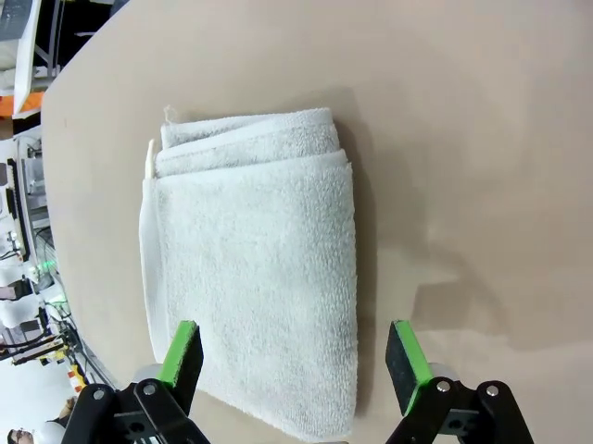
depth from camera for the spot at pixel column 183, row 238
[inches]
9.1

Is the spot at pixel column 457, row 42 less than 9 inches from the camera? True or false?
True.

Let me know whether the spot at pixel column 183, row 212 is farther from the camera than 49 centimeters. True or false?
False.

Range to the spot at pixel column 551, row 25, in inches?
3.4

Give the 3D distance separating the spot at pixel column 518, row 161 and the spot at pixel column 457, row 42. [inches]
2.2

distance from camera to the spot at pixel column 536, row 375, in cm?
11.9

